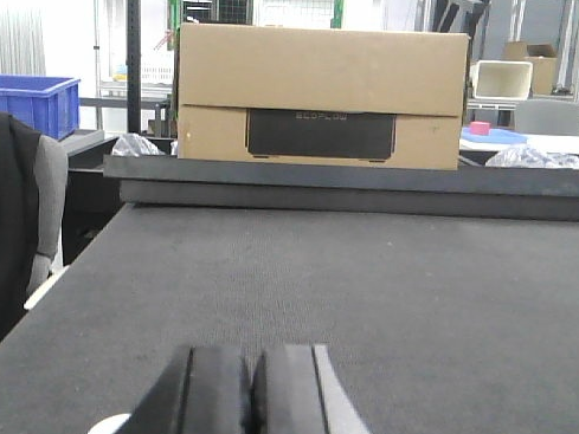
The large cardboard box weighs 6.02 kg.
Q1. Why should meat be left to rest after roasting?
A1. Resting helps the meat hold on to its juices when it is cut.

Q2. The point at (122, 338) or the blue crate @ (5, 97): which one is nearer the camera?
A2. The point at (122, 338)

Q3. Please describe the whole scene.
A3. A wide, dark grey surface fills most of the view, with the gripper's blurry fingers at the bottom edge. At the far side, a large brown cardboard box with a black panel on its front sits on a raised ledge, with crumpled clear plastic on either side. Behind it are a blue crate on the left and various items in a bright room.

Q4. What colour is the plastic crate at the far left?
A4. Blue

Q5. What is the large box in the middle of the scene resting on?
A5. A dark raised ledge

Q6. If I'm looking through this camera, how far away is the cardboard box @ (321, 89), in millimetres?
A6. 958 mm

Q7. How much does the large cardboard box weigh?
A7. The large cardboard box weighs 6.02 kg.

